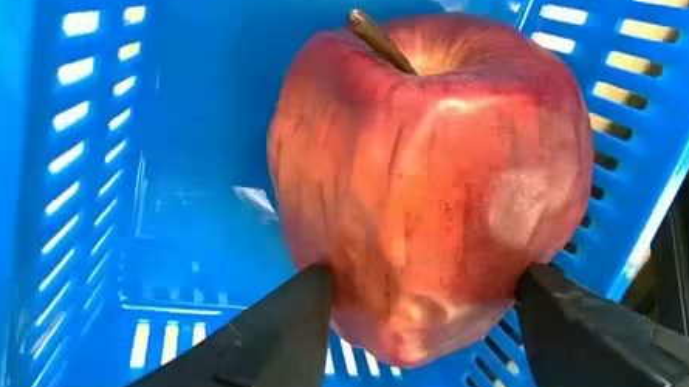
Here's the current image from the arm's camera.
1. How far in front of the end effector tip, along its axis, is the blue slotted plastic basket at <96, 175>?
2.8 cm.
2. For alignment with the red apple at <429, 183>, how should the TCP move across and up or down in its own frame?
Left by 0.3 cm, then up by 2.8 cm.
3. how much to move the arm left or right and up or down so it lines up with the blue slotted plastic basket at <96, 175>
Left by 8.5 cm, then up by 1.8 cm.
